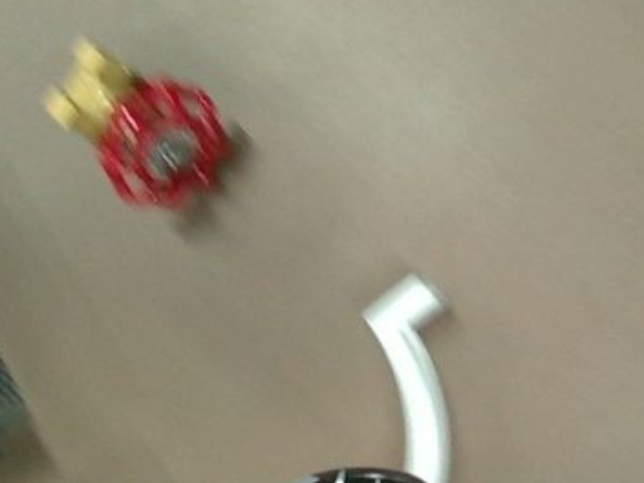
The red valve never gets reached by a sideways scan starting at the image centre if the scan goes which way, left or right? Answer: Right
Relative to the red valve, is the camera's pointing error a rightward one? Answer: Yes
